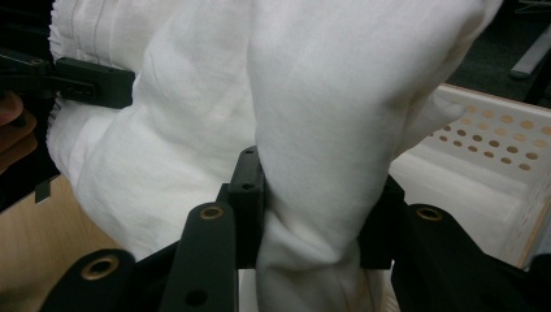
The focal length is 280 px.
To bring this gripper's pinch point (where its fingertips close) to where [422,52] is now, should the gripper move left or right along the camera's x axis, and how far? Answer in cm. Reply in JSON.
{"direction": "right", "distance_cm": 1.8}

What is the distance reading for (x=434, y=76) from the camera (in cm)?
5.6

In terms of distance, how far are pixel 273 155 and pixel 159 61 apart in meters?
0.09

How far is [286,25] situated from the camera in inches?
2.80

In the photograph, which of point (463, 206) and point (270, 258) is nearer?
point (270, 258)

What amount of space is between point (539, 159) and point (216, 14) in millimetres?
312

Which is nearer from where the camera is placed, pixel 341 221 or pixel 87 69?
pixel 341 221

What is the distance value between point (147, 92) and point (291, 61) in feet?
0.34

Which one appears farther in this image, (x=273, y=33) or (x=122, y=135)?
(x=122, y=135)

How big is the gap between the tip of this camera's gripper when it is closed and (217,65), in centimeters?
5.3

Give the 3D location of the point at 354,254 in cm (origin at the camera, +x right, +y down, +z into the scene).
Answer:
(2.3, 2.8, 8.1)

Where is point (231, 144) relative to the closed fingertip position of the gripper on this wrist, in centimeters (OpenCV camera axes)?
(-2.7, -1.1, 0.6)

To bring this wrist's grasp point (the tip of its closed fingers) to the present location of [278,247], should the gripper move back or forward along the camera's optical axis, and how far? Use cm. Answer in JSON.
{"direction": "back", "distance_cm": 3.5}

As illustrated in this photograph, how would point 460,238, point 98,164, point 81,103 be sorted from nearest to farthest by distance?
point 460,238 < point 98,164 < point 81,103

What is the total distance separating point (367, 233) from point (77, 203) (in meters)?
0.46

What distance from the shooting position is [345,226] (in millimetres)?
73

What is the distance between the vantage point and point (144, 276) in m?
0.06

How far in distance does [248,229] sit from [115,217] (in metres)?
0.09

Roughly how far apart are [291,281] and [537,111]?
0.933ft

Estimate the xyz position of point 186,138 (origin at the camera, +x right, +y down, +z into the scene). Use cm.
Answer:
(-4.0, -0.8, 12.7)

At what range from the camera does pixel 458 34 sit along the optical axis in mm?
51

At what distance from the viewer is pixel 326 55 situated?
2.44 inches

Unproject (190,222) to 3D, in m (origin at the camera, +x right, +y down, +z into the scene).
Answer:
(-0.020, 0.016, 0.067)

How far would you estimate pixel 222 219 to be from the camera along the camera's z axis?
6.8cm

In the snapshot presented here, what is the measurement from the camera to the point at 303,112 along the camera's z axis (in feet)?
0.22

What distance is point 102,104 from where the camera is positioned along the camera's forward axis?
0.17 meters

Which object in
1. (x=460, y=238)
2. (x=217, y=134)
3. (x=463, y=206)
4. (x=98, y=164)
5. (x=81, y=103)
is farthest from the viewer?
(x=463, y=206)
